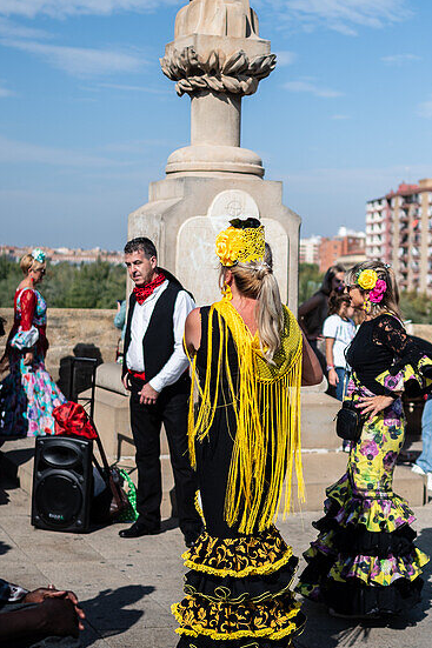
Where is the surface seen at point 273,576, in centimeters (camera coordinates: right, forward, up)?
(25, 476, -110)

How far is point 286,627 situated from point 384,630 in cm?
135

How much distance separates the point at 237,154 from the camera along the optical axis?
959cm

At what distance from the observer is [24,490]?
8.87 m

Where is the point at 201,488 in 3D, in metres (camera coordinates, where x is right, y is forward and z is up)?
(-0.06, 4.83, -0.73)

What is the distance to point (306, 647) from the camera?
18.4ft

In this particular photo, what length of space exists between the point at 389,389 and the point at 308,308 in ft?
16.9

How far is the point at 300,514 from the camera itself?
8.50 m

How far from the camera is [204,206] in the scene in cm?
920

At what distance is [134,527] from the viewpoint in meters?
7.63

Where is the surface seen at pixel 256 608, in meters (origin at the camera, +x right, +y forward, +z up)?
(0.17, 4.68, -1.21)

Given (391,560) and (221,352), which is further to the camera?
(391,560)

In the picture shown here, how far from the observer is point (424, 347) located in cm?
608

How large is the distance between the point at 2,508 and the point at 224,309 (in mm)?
4268

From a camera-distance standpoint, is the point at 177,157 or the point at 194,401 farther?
the point at 177,157

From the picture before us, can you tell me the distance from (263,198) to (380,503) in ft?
13.7

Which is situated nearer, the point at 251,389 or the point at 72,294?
the point at 251,389

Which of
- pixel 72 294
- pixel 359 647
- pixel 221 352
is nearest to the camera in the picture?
pixel 221 352

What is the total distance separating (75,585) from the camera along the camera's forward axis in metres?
6.37

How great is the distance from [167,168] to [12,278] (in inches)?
677

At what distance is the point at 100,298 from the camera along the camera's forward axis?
21.9 m

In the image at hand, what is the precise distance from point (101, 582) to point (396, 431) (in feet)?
6.41

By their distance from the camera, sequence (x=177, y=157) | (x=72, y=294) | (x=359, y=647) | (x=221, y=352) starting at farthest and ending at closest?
(x=72, y=294) > (x=177, y=157) > (x=359, y=647) > (x=221, y=352)
